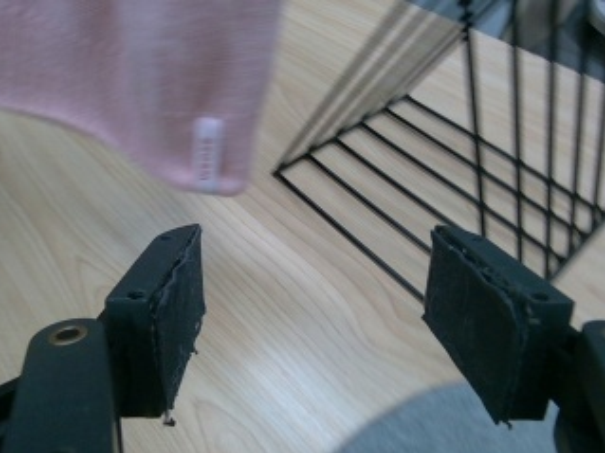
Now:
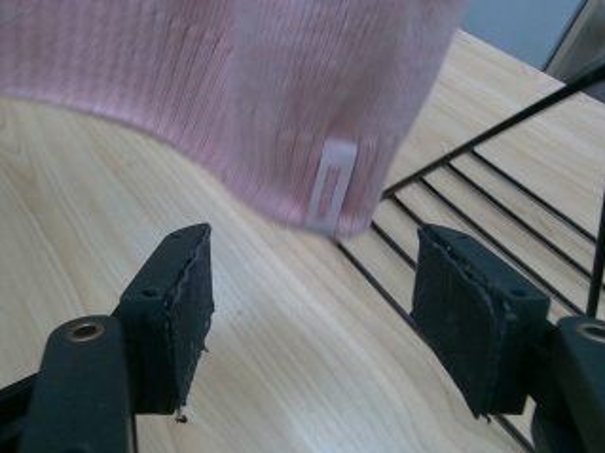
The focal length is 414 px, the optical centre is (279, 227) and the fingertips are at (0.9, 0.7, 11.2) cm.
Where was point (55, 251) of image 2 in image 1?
[24, 211]
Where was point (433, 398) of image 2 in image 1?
[378, 303]
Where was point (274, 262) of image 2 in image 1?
[229, 203]
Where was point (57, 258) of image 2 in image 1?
[26, 217]
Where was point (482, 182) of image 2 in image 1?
[420, 124]
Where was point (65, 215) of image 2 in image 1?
[33, 181]
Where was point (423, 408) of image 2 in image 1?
[371, 312]
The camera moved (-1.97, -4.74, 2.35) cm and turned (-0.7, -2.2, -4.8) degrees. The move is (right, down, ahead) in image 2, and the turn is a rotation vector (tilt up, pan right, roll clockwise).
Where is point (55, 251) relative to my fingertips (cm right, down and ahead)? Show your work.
Match in image 1: (24, 211)
Lens distortion: small
Corrected for the turn = (24, 211) rotated by (0.7, 2.2, 4.8) degrees = (48, 186)
Parallax in y = 186 - 251 = -65 px
Pixels from centre = 186 - 227 = -41 px
Depth = (focal length * move down - pixels from centre * move ahead) / parallax = (414 * (-4.74) - (-41) * 2.35) / (-65) = (-1962.36 - (-96.35)) / (-65) = -1866.01 / (-65) = 28.7 cm
Right of the camera = (x - centre x) * depth / focal length = (55 - 279) * 28.7 / 414 = -15.5 cm
Down from the camera = (y - centre y) * depth / focal length = (251 - 227) * 28.7 / 414 = 1.7 cm
Offset = (right, down, depth) - fingertips = (-15.5, 1.7, 28.7) - (0.9, 0.7, 11.2) = (-16.4, 1.0, 17.5) cm
If I closed now, would that point be between the fingertips? no
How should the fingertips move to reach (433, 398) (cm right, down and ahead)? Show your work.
Match in image 1: (378, 303)
Lens distortion: small
Corrected for the turn = (378, 303) rotated by (0.7, 2.2, 4.8) degrees = (388, 307)
Parallax in y = 307 - 398 = -91 px
Pixels from centre = 307 - 227 = 80 px
Depth = (focal length * move down - pixels from centre * move ahead) / parallax = (414 * (-4.74) - 80 * 2.35) / (-91) = (-1962.36 - 188) / (-91) = -2150.36 / (-91) = 23.6 cm
Right of the camera: about 8.8 cm
Down from the camera: about 9.9 cm
Offset = (right, down, depth) - fingertips = (8.8, 9.9, 23.6) - (0.9, 0.7, 11.2) = (7.9, 9.2, 12.4) cm
If I closed now, would that point be between the fingertips? no
